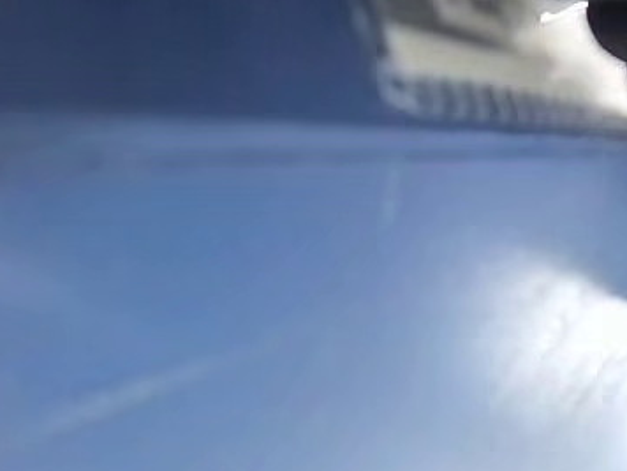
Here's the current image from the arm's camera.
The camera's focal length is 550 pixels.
1. From where this photo was taken, how far away is point (236, 179)? A rough figure will do. Don't use digits.
Fifty-six millimetres
2. From where this photo was taken, how far away is point (189, 422)? A rough figure will do. Don't use digits.
Sixty-four millimetres
3. From where this photo was taken, how far away is point (626, 246)? A rough figure will do. Don't use digits.
One hundred millimetres
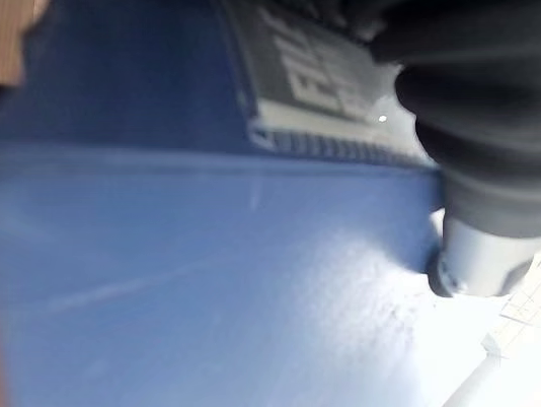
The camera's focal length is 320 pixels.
4. From where this photo was taken, how far away is point (258, 100)? A rough figure will do. Don't use digits.
Seventy-four millimetres
5. From where this photo was taken, how far away is point (84, 316)? A rough figure will do. Don't use digits.
Fifty-four millimetres
6. From where this photo was taken, how far away is point (112, 296)? A rough figure will do. Don't use digits.
Fifty-five millimetres
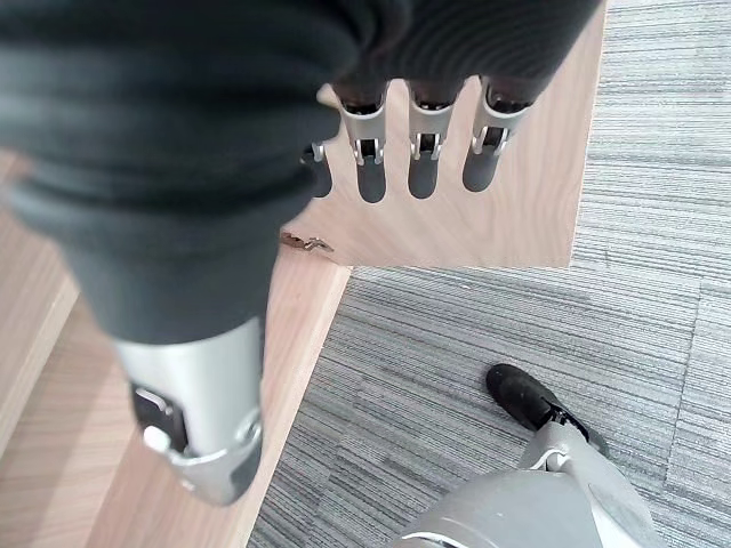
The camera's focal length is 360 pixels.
7. From where this photo was taken, how far away is point (615, 127)? A rough figure will do. Don't use digits.
Six hundred fifty-six millimetres
8. From where this photo was taken, how far away is point (369, 235)? A rough figure will do. Don't use digits.
Six hundred nineteen millimetres
9. From where this photo was taken, how far away is point (439, 91)? A rough figure will do. Don't use digits.
One hundred twenty-three millimetres
